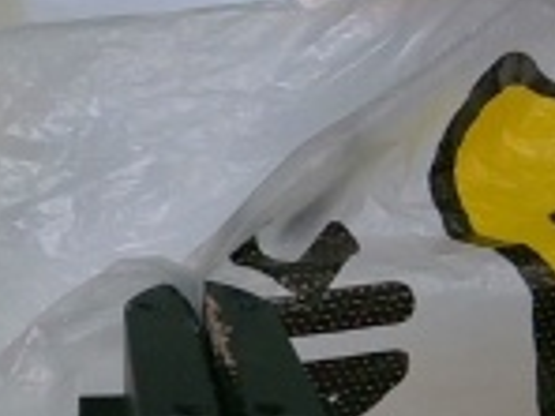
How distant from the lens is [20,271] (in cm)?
19.9

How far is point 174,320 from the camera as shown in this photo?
4.04 inches

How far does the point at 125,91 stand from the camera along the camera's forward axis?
227 mm

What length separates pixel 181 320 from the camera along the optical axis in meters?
0.103

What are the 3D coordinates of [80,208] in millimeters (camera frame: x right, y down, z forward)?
(-52, 0, 210)

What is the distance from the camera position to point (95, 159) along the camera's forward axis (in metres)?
0.217

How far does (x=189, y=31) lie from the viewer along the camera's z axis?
0.240 metres

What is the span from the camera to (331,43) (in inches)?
9.75

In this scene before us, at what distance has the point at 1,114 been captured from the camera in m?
0.215

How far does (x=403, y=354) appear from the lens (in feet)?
0.457
